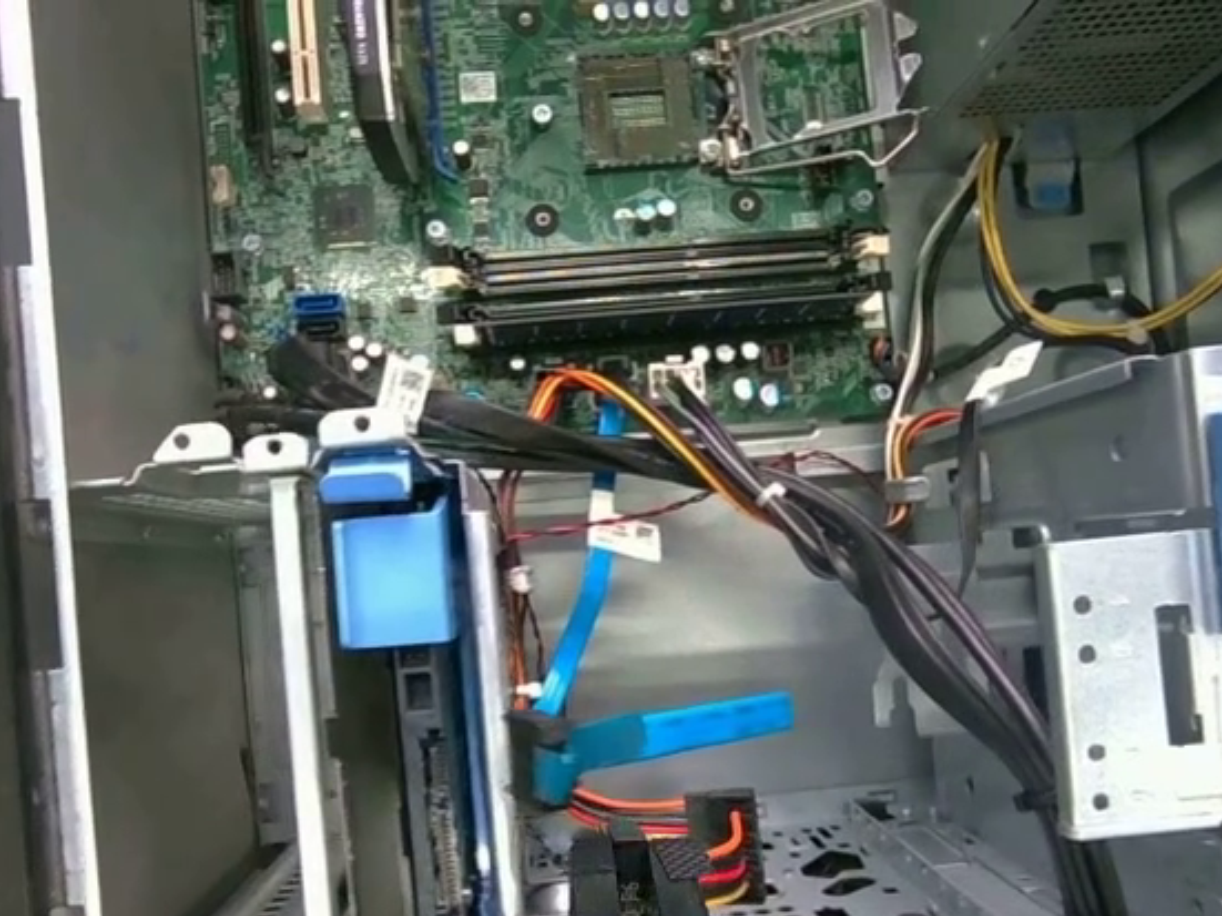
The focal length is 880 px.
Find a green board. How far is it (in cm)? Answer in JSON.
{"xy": [302, 222], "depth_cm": 31.5}
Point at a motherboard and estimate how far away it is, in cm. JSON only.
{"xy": [504, 189], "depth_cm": 31.9}
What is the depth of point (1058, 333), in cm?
28.6
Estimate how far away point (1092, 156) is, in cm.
33.2
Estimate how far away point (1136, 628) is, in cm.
17.7
